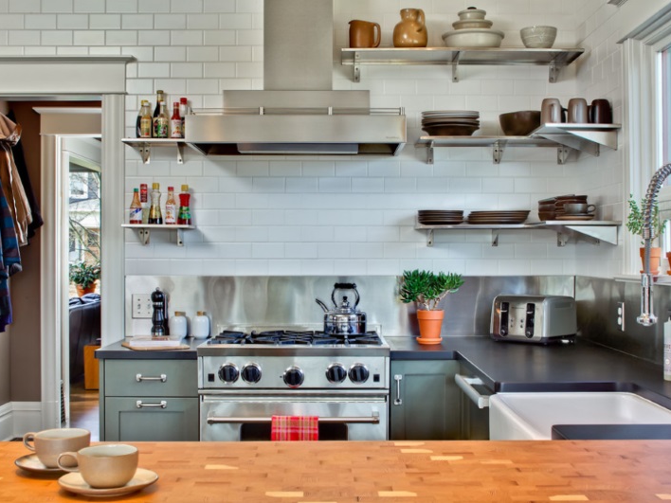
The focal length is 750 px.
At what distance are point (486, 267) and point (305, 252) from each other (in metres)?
0.97

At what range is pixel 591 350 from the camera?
3.34m

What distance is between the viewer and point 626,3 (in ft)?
10.7

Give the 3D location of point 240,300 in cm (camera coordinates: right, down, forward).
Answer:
(-50, 26, 395)

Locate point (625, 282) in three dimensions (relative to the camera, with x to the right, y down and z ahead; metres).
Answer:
(1.28, 0.14, 3.28)

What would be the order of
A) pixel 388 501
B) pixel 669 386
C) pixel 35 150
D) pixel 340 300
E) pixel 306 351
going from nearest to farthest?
1. pixel 388 501
2. pixel 669 386
3. pixel 306 351
4. pixel 340 300
5. pixel 35 150

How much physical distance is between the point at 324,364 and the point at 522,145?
1618 mm

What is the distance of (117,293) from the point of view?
3.98 metres

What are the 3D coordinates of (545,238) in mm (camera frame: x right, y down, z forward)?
(1127, -71, 3995)

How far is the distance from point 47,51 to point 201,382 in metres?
2.01

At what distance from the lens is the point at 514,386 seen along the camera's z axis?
2510mm

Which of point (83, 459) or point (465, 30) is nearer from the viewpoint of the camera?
point (83, 459)

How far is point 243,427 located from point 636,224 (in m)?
1.86

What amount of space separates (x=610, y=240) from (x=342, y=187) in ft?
4.53

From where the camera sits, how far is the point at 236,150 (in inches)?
152

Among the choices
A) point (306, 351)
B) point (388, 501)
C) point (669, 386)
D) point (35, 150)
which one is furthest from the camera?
point (35, 150)

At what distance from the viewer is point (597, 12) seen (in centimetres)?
365

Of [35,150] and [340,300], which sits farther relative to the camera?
[35,150]

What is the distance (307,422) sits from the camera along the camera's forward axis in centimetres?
266

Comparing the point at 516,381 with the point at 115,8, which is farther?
the point at 115,8

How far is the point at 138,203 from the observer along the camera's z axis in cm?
387

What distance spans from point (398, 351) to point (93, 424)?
2.98 meters

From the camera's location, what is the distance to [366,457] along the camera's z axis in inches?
55.4
